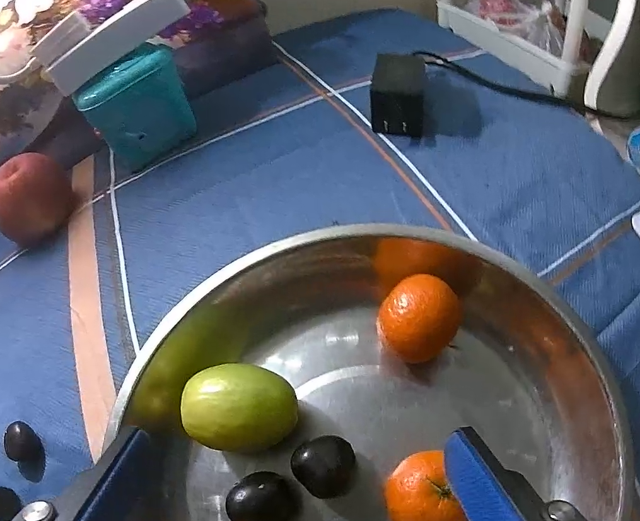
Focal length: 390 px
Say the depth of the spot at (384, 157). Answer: 26.1 centimetres
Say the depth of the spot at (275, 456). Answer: 16.2 centimetres
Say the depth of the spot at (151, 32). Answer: 23.9 centimetres
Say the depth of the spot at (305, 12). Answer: 41.1 centimetres
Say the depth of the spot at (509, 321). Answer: 16.9 centimetres
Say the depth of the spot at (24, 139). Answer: 28.7 centimetres
